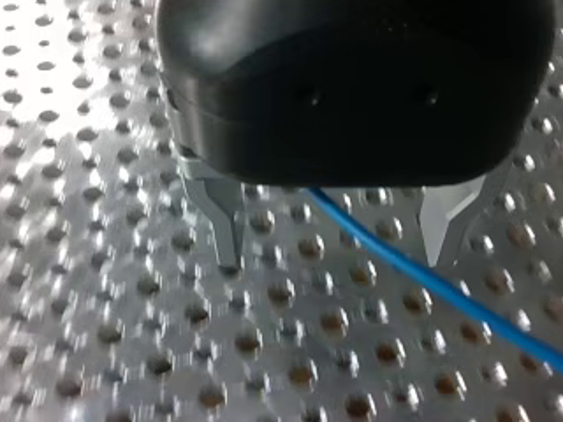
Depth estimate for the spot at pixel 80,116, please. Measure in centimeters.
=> ~21.9 centimeters
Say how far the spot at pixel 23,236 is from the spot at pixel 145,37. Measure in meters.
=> ~0.101 meters
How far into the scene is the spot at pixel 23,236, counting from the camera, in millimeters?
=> ~195 millimeters
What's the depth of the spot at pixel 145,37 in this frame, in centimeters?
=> ~23.9 centimeters
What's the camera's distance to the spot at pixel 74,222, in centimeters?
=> ~19.6 centimeters
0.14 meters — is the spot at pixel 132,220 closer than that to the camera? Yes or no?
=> No
